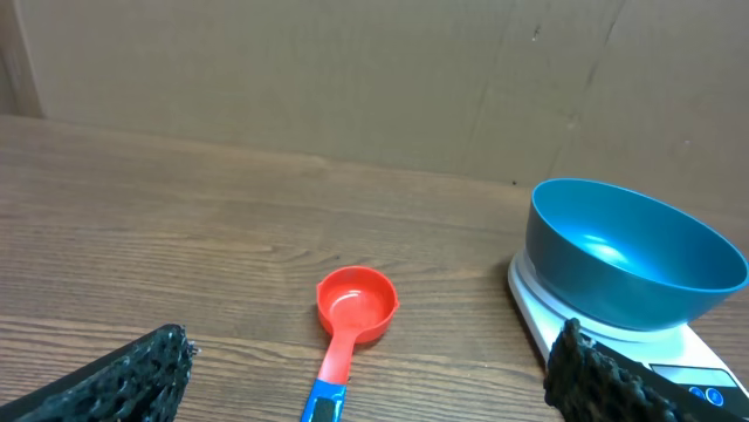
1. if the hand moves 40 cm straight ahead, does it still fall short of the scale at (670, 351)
nope
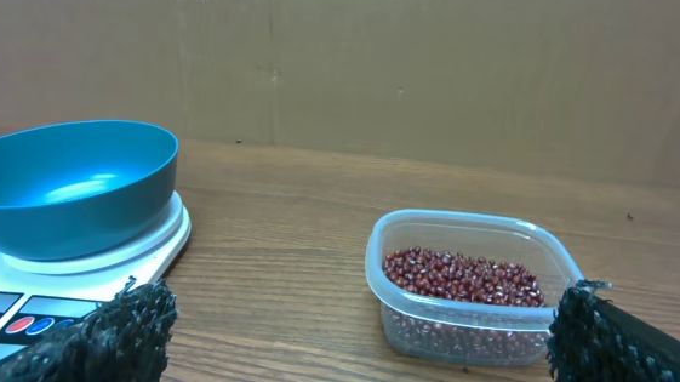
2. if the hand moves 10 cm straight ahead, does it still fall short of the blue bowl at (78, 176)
yep
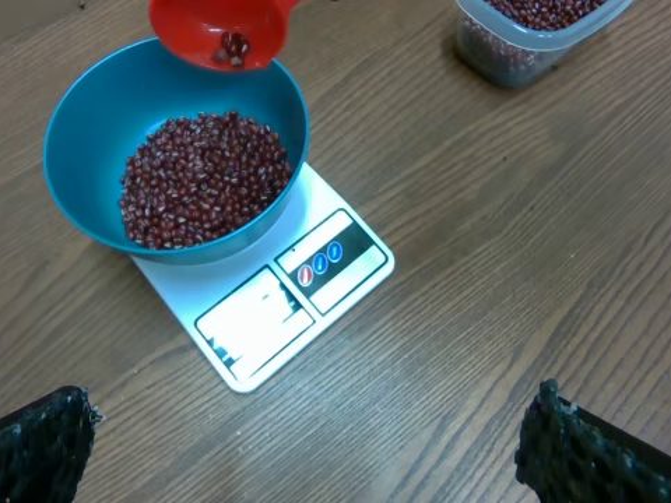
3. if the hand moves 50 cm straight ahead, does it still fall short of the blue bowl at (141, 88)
nope
